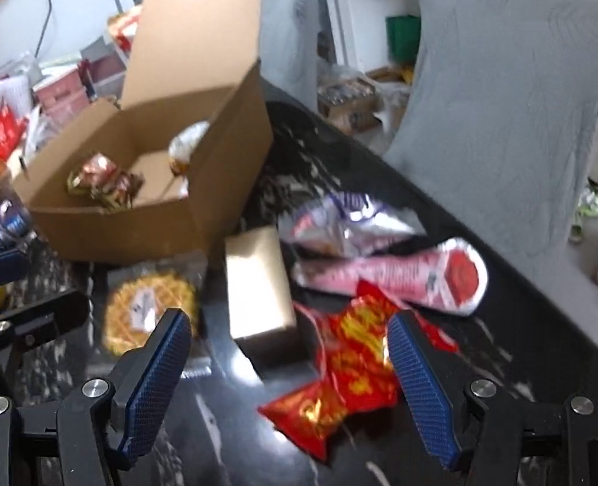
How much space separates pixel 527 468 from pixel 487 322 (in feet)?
0.380

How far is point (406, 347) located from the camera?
100mm

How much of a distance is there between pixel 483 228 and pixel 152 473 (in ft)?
1.945

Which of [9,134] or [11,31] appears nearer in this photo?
[9,134]

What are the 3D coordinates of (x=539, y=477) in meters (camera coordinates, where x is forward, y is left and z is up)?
(0.155, -0.149, -0.149)

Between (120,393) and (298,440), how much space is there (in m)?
0.151

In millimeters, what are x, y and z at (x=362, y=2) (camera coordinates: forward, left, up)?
(1768, -385, 1390)

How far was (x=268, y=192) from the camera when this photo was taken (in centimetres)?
40.2

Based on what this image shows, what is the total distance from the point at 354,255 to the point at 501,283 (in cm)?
12.7

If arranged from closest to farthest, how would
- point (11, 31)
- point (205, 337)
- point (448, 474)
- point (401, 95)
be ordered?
point (448, 474) → point (205, 337) → point (11, 31) → point (401, 95)

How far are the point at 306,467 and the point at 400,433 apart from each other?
2.46 inches

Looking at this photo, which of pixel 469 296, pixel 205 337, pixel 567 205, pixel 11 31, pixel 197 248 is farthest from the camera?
pixel 11 31

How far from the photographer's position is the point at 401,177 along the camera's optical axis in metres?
0.384

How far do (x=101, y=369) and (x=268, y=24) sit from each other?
75.4 cm

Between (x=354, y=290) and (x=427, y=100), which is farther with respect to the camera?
(x=427, y=100)

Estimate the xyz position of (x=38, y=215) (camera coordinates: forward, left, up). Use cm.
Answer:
(32.4, 28.5, 2.5)

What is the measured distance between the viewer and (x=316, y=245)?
29.0 centimetres

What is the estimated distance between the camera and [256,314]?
24.5 cm

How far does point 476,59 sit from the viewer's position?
20.87 inches

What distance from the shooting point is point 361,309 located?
0.793 ft

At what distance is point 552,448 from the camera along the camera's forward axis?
6.0 cm

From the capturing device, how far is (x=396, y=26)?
1876mm

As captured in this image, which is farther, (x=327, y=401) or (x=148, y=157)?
(x=148, y=157)
